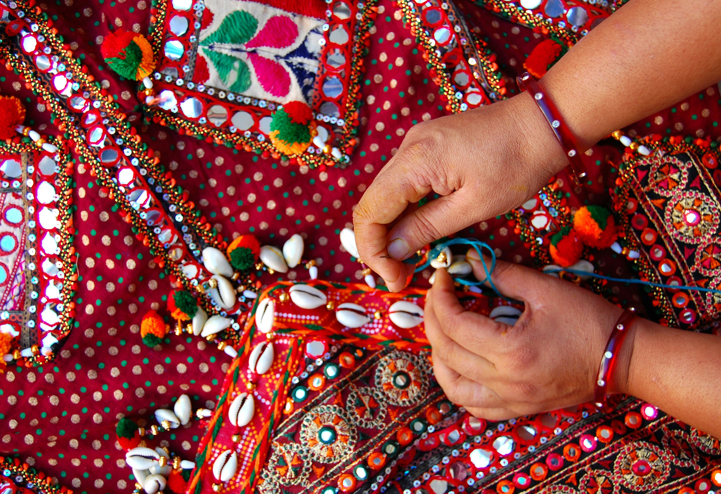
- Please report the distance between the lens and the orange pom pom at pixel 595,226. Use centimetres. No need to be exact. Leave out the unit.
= 43
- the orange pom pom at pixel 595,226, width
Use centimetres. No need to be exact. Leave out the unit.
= 3
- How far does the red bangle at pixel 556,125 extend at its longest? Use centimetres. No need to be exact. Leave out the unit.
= 6
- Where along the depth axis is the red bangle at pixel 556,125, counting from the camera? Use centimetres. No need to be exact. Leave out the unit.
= 33
